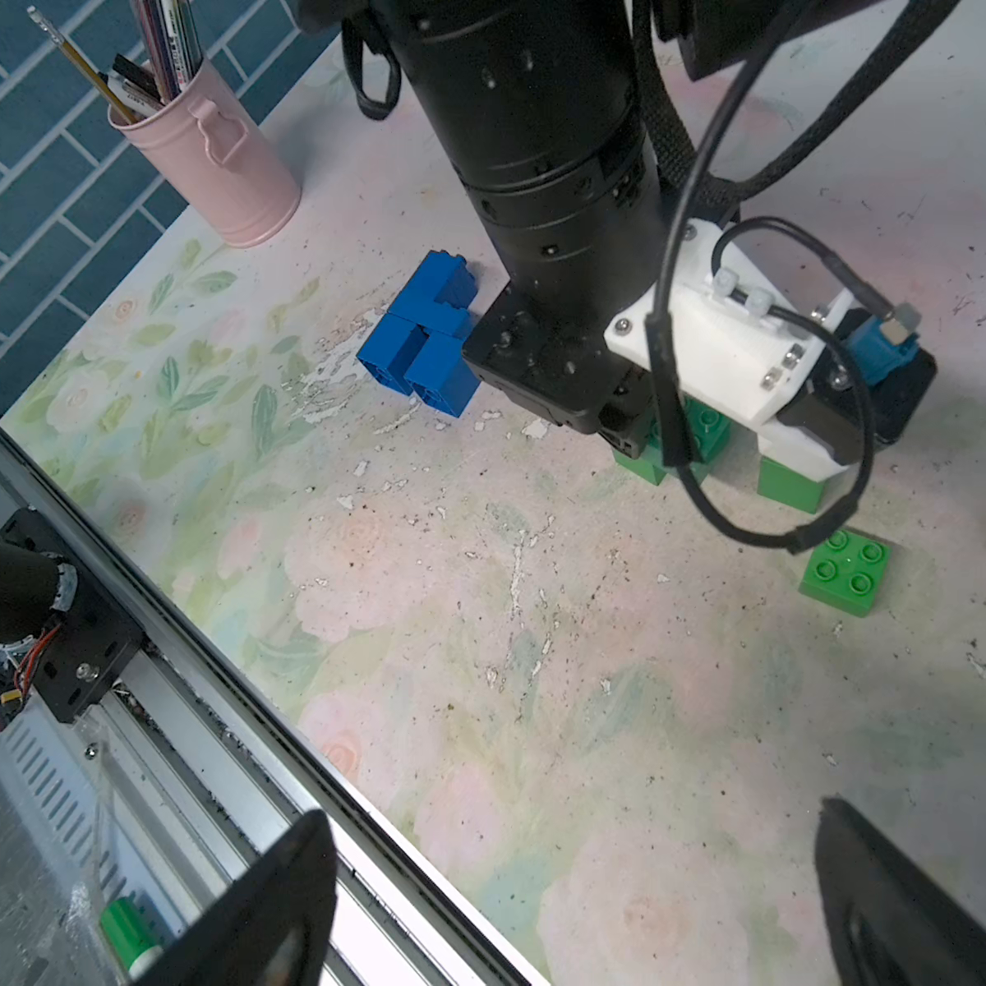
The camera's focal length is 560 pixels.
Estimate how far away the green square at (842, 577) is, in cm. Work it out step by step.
Real size ≈ 3.4 cm
Endpoints: (832, 605), (859, 535)
Size in the image = √((859 − 832)² + (605 − 535)²) = 75 px
Depth = focal length × real size ÷ size in the image = 560 × 3.4 ÷ 75 = 25.4 cm
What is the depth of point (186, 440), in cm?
45.7
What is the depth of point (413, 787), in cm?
30.4
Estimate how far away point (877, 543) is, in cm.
26.5
